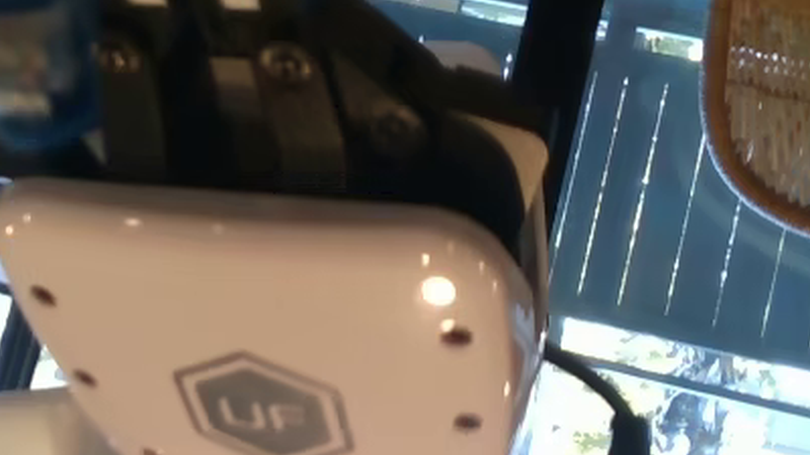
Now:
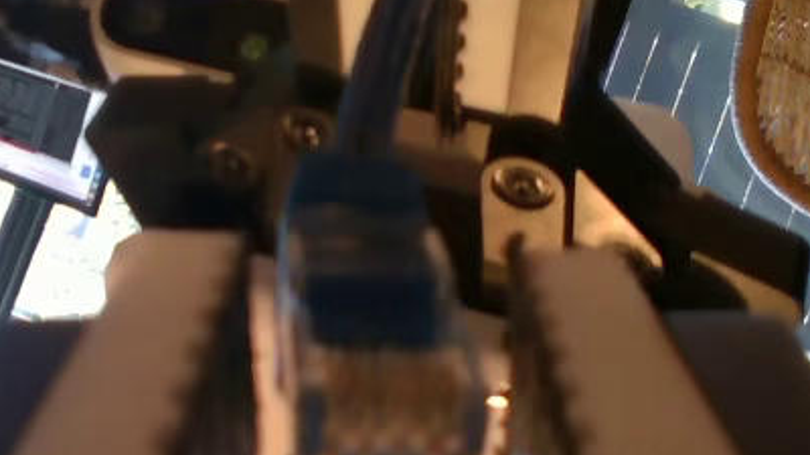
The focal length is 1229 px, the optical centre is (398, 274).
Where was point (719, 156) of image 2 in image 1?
[701, 186]
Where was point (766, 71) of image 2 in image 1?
[734, 97]
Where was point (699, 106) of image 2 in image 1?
[675, 145]
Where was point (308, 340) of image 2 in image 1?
moved
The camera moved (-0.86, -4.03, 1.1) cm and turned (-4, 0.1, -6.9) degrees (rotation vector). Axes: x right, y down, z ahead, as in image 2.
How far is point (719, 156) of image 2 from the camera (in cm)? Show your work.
In image 1: (701, 186)
Lens distortion: small
With the camera's turn undone = (701, 186) rotated by (4, -0.1, 6.9) degrees = (714, 137)
Shift in y = 137 - 156 = -19 px
Pixels from centre = 137 - 274 = -137 px
Depth = (focal length · move down - pixels from centre · move ahead) / shift = (1229 · (-4.03) - (-137) · 1.1) / (-19) = (-4952.87 - (-150.7)) / (-19) = -4802.17 / (-19) = 252.7 cm
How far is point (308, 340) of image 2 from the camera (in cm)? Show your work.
In image 1: it moved, so can't triangulate
Depth ≈ 11.0 cm
